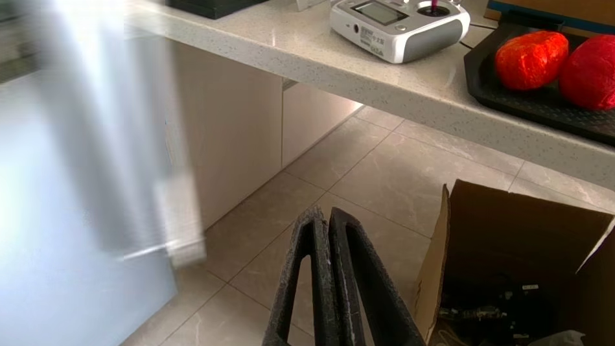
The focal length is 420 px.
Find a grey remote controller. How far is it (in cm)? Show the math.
Pixel: (400, 23)
Edge pixels: (336, 32), (466, 32)
Span in pixels = 466 - 336 = 130 px
Actual span ~ 19.3 cm
Distance from the camera = focal length * actual span / span in pixels = 420 * 19.3 / 130 = 62.4 cm
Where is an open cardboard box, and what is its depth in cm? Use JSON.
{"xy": [529, 310], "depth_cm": 120.5}
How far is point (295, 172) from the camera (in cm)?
183.0
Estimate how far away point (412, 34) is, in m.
0.58
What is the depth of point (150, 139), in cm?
100.6
